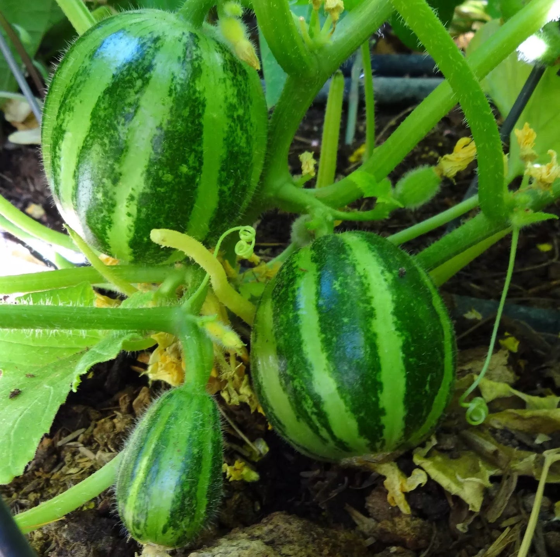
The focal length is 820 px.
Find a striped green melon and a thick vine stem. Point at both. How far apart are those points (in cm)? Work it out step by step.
Striped green melon: pixel (152, 135), depth ≈ 29.7 cm
Thick vine stem: pixel (69, 499), depth ≈ 32.2 cm
Difference in the image plane ≈ 14.4 cm
Depth difference = 32.2 − 29.7 = 2.5 cm
Total distance = √(difference in the image plane² + depth difference²) = √(14.4² + 2.5²) = 14.6 cm
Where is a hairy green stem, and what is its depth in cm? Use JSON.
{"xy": [331, 131], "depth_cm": 41.6}
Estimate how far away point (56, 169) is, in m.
0.314
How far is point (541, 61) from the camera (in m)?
0.355
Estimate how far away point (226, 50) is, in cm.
31.3
